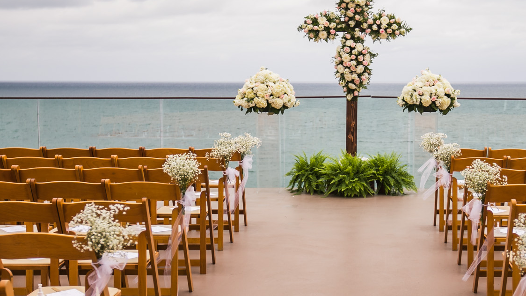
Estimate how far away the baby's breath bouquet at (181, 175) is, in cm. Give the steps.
Edges: (167, 155), (190, 184)
Actual size ≈ 27.2 cm
Size in the image = √((190 - 167)² + (184 - 155)²) = 37 px
Focal length ≈ 610 px
Depth = focal length × actual size / size in the image = 610 × 27.2 / 37 = 448.4 cm
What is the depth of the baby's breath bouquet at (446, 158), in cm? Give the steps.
Edges: (456, 143), (439, 164)
Actual size ≈ 28.2 cm
Size in the image = √((456 - 439)² + (164 - 143)²) = 27 px
Depth = focal length × actual size / size in the image = 610 × 28.2 / 27 = 637.1 cm
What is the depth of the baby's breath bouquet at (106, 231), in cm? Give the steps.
Edges: (68, 228), (143, 228)
Actual size ≈ 34.4 cm
Size in the image = 143 - 68 = 75 px
Depth = focal length × actual size / size in the image = 610 × 34.4 / 75 = 279.8 cm
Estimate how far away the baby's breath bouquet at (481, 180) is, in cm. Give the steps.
Edges: (466, 186), (499, 166)
Actual size ≈ 28.9 cm
Size in the image = √((499 - 466)² + (186 - 166)²) = 39 px
Depth = focal length × actual size / size in the image = 610 × 28.9 / 39 = 452.0 cm
